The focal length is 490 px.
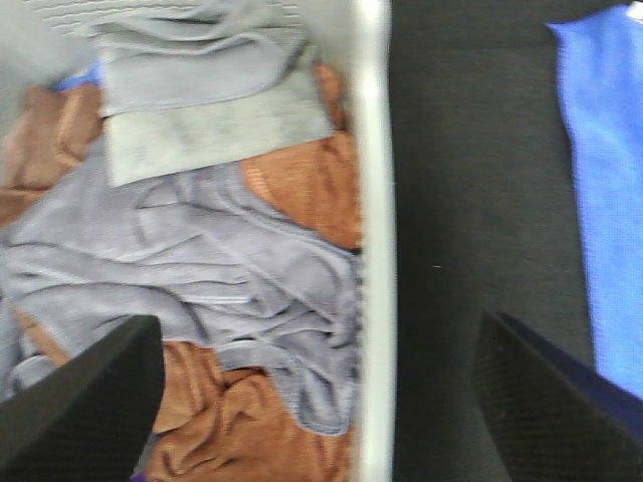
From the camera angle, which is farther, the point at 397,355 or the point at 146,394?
the point at 397,355

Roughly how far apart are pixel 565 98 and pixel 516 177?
7.1cm

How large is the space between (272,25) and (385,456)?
10.19 inches

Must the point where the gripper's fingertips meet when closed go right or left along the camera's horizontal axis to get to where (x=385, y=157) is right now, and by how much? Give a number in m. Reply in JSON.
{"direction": "right", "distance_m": 0.029}

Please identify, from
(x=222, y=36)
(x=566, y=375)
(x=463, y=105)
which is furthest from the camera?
(x=463, y=105)

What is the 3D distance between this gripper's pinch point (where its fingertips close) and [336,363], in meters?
0.219

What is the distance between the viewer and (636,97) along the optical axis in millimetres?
376

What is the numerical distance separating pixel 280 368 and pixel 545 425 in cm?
26.9

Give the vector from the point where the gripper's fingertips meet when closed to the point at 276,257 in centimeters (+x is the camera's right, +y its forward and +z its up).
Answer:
(-3.0, 22.3, 0.5)

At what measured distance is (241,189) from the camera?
342mm

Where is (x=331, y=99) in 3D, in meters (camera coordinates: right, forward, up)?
(0.008, 0.343, 0.082)

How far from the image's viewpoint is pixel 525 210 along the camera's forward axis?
0.379m

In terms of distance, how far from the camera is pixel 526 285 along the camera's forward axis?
1.223ft

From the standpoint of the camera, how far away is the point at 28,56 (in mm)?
355

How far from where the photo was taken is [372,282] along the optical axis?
0.711 feet

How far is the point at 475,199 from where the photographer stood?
1.255 ft

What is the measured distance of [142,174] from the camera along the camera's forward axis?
33.3 cm

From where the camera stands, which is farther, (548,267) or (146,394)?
(548,267)

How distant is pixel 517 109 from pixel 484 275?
0.132 m

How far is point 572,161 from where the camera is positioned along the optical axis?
38.1 centimetres

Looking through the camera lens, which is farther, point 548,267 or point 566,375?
point 548,267

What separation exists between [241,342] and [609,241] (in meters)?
0.280

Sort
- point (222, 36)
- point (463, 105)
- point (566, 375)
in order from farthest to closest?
point (463, 105) > point (222, 36) > point (566, 375)

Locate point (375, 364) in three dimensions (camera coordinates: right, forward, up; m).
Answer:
(0.024, 0.212, -0.062)

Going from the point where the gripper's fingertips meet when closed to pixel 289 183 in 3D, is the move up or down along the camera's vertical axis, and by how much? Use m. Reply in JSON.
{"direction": "up", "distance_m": 0.056}

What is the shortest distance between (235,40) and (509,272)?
258 millimetres

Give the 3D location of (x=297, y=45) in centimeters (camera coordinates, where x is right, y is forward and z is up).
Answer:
(-1.5, 33.6, 11.7)
